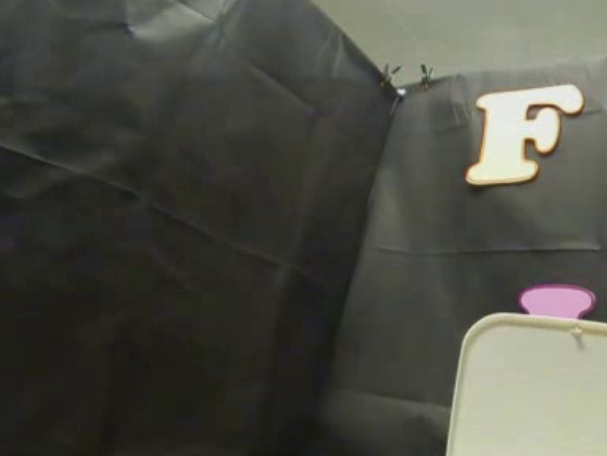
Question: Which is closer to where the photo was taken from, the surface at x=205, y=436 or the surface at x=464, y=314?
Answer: the surface at x=205, y=436

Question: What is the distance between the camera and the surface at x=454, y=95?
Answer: 129.1 centimetres

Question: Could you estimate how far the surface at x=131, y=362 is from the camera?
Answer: 64.8 centimetres

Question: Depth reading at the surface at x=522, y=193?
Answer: 100.2 centimetres

